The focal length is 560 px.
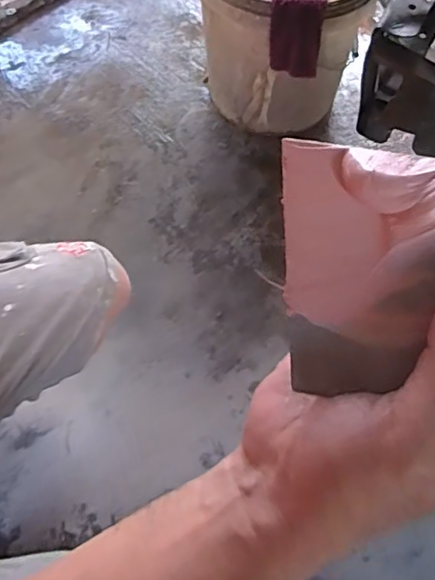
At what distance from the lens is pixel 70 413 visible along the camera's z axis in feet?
2.837

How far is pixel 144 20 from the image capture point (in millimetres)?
1207

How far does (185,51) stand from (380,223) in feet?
3.518

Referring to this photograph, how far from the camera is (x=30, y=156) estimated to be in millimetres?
1052

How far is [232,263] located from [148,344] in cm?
18.2

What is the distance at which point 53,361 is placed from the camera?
0.641m

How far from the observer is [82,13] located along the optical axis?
48.15 inches

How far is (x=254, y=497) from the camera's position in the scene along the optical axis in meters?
0.240

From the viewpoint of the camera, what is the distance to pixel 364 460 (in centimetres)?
20.4

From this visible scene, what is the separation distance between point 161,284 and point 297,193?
72.3 cm

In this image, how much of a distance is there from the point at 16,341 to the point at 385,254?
479mm

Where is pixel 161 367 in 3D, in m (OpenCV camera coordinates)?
(-0.077, 0.103, 0.882)

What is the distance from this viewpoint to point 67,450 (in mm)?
847

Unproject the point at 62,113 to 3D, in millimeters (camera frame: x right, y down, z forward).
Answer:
(-298, -349, 1085)

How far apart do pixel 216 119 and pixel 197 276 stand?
33.4 centimetres

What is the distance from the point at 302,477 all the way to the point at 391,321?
0.214 ft

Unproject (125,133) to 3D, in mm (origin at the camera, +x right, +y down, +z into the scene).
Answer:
(-174, -306, 1065)

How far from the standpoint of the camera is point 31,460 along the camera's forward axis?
0.844 m
